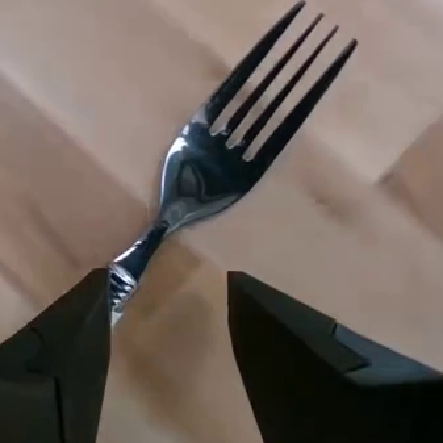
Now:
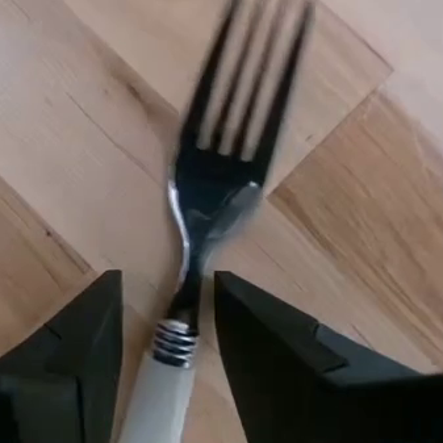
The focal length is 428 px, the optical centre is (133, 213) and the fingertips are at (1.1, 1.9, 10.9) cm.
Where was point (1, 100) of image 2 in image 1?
[102, 94]
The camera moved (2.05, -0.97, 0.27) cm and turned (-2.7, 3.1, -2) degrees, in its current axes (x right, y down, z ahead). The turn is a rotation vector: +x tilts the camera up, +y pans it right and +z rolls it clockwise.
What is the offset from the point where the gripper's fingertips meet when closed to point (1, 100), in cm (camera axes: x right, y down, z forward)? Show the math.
Same point in image 1: (102, 94)
Lens distortion: small
With the camera's turn undone = (102, 94) rotated by (2.7, -3.1, 2) degrees = (83, 70)
Disparity in x = 83 − 1 = 82 px
Pixels from centre = 83 − 133 = -50 px
Depth = (focal length × move right − pixels from centre × move ahead) / disparity = (428 × 2.05 − (-50) × 0.27) / 82 = (877.4 − (-13.5)) / 82 = 890.9 / 82 = 10.9 cm
Right of the camera = (x − centre x) × depth / focal length = (1 − 133) × 10.9 / 428 = -3.4 cm
Down from the camera = (y − centre y) × depth / focal length = (100 − 213) × 10.9 / 428 = -2.9 cm
From the fingertips = (right, down, depth) − fingertips = (-3.4, -2.9, 10.9) − (1.1, 1.9, 10.9) = (-4.5, -4.8, 0.0) cm
Between the fingers? no
